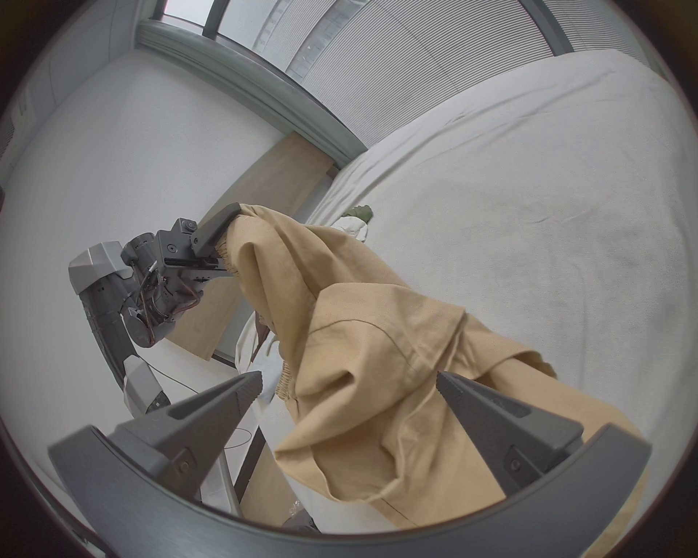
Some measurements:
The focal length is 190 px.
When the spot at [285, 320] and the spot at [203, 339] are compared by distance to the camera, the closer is the spot at [285, 320].
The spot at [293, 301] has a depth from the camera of 0.144m.
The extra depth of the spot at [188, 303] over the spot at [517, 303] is 0.052m.
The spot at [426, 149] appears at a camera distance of 0.455m.
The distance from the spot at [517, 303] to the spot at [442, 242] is 0.143m.
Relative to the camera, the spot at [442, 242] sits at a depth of 0.261m.
